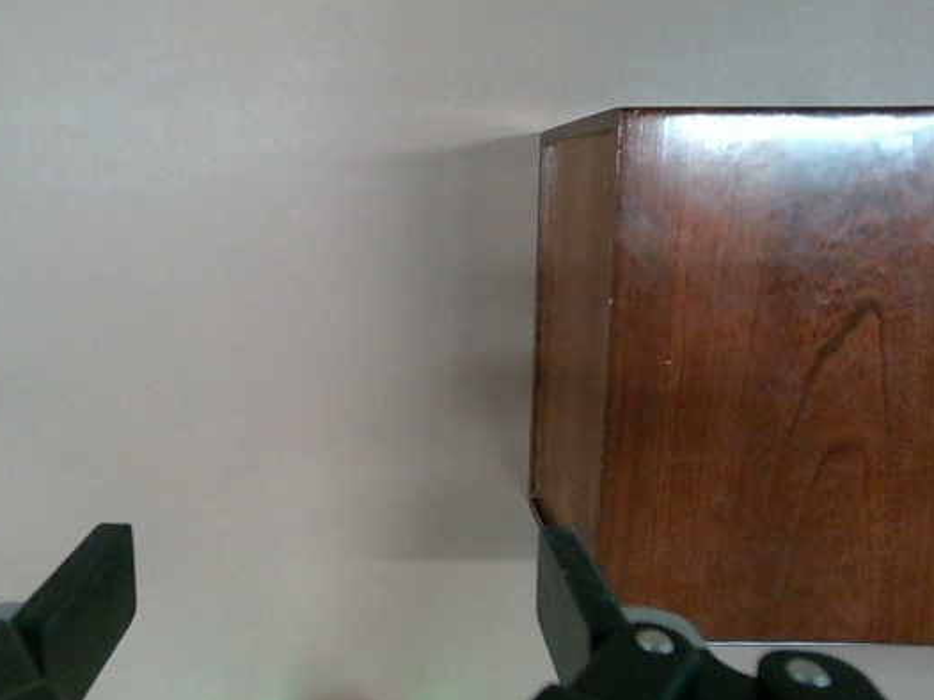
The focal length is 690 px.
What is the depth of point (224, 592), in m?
0.69
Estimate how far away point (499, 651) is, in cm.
69.0
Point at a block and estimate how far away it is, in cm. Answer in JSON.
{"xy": [737, 436], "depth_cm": 42.6}
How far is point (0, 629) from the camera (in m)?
0.10
